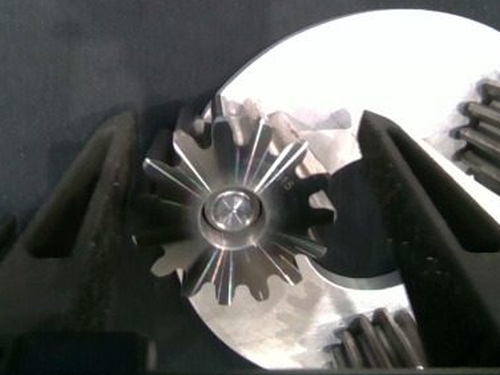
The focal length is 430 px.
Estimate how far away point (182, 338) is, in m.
0.164
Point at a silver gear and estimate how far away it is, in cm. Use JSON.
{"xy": [234, 185], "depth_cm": 10.7}
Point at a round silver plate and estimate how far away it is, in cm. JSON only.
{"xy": [396, 63], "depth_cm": 13.1}
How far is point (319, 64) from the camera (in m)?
0.130
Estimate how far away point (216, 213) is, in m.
0.111
